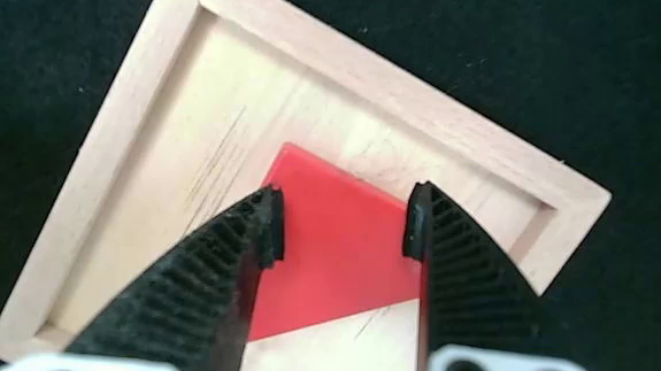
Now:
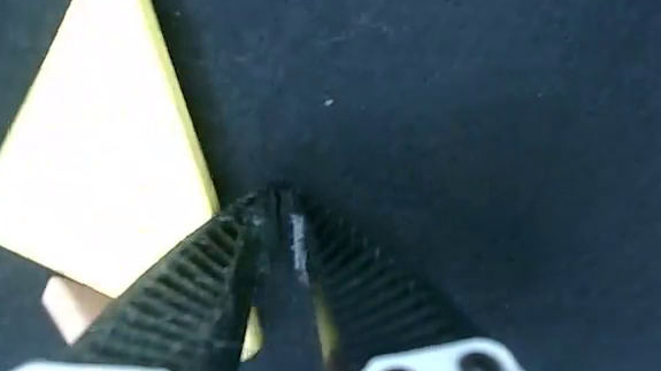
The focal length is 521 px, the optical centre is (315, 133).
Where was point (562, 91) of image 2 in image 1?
out of view
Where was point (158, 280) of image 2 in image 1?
on the gripper
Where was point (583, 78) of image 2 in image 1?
out of view
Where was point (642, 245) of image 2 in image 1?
out of view
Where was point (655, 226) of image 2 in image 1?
out of view
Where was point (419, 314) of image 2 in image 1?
on the gripper
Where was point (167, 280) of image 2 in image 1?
on the gripper
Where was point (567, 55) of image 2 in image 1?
out of view
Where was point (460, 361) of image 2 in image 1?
on the gripper
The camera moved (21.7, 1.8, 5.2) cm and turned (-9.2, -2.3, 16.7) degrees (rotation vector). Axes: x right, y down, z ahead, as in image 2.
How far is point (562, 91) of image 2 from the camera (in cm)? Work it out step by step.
Match in image 1: out of view, so can't triangulate
Estimated depth ≈ 11.5 cm
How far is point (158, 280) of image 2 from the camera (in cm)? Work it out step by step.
Match in image 1: it moves with the camera, so can't triangulate
Estimated depth ≈ 9.6 cm
